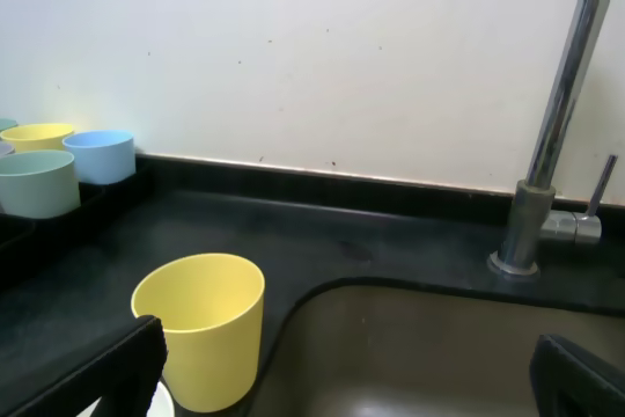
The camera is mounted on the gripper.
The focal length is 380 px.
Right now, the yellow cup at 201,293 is 20.3 centimetres from the gripper tips.
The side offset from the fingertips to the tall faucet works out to 20.7 centimetres to the right.
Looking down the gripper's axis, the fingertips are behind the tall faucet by 25.3 centimetres.
